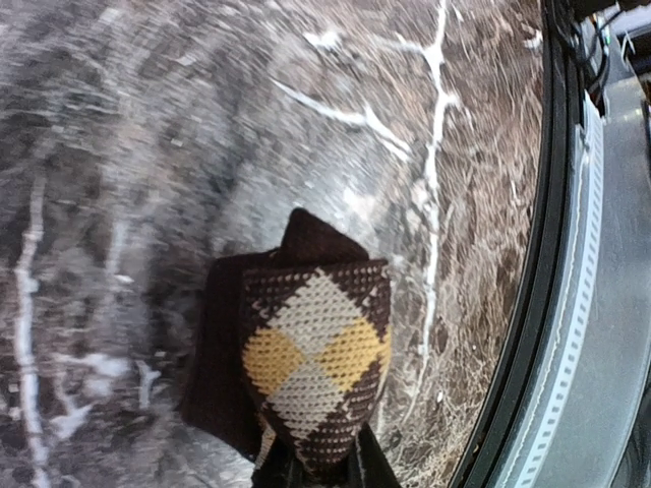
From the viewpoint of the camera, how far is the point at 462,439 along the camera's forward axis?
0.564 feet

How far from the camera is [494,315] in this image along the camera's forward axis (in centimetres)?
18.3

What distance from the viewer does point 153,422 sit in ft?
0.349

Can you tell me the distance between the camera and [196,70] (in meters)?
0.117

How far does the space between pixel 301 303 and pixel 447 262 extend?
12.0 centimetres

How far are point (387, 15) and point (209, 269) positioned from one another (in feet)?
0.518

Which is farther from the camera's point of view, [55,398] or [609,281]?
[609,281]

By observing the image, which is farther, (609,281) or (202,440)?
(609,281)

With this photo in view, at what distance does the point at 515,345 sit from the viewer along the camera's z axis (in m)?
0.192

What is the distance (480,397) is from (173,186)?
0.195 meters

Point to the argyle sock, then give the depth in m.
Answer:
(316, 366), 0.065 m

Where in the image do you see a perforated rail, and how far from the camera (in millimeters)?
[580,305], 232 millimeters

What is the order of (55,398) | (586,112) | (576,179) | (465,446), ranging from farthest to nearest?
(586,112) > (576,179) > (465,446) > (55,398)

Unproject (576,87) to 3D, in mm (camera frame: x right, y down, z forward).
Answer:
(265, -160, 263)

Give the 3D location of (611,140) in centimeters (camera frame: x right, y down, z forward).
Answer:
(35.0, -12.3, 29.7)

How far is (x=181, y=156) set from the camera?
115 millimetres

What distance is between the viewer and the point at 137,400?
4.13 inches

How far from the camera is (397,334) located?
15.2 centimetres

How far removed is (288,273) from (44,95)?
4.52 inches
